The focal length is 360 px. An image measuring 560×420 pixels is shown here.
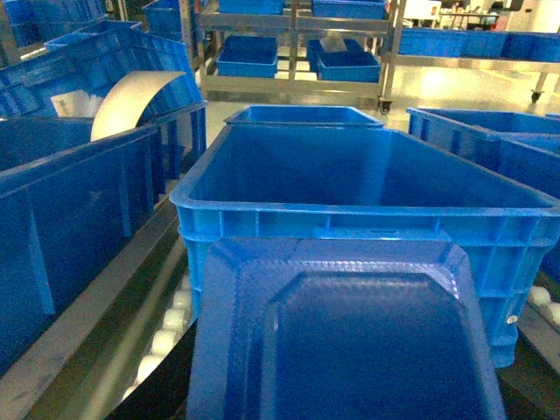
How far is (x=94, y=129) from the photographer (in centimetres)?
57.4

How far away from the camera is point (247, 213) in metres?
0.254

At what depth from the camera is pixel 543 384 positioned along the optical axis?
0.323 meters

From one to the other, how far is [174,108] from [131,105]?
209 mm

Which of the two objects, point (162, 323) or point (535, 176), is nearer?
point (162, 323)

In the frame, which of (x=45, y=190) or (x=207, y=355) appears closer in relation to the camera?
(x=207, y=355)

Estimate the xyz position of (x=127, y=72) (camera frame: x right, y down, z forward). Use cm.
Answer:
(-28.9, -26.5, 63.4)

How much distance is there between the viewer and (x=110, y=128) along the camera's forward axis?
0.559 meters

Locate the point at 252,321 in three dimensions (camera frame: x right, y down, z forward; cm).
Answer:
(-0.7, 2.1, 7.0)

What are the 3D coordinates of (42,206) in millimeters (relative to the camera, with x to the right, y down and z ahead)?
(-235, -12, 337)

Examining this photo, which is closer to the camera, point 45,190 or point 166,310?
point 45,190

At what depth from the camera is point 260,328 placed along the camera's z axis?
70 mm

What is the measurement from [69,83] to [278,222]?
0.588 meters

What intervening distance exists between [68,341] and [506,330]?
0.405m

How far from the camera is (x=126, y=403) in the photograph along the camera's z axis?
6.6 cm

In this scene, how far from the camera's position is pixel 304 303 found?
0.236 ft

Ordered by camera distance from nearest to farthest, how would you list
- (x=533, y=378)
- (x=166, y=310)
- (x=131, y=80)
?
(x=533, y=378) < (x=166, y=310) < (x=131, y=80)

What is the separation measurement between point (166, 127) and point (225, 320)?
708mm

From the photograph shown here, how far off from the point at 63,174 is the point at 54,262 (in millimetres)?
92

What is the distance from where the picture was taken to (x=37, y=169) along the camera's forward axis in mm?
322

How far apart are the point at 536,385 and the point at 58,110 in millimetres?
808

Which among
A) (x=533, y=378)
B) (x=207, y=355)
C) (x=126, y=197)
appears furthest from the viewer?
(x=126, y=197)

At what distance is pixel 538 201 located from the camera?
0.304 m
